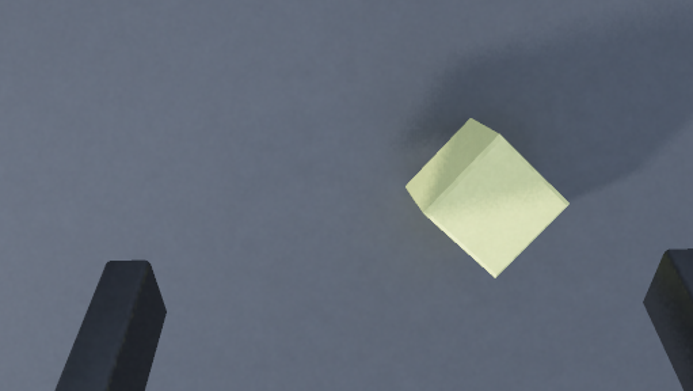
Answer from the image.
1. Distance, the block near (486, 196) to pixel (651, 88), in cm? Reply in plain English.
The distance of the block near (486, 196) from pixel (651, 88) is about 5.4cm.
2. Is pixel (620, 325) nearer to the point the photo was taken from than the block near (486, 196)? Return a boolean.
False
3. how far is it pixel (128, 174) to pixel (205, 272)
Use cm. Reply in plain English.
The distance of pixel (128, 174) from pixel (205, 272) is about 2.9cm.
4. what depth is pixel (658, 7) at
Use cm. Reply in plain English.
Pixel (658, 7) is at a depth of 14.0cm.
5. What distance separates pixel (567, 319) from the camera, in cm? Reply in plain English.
The estimated depth of pixel (567, 319) from the camera is 16.1cm.
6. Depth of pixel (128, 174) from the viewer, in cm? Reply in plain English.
In this image, the depth of pixel (128, 174) is roughly 14.0cm.
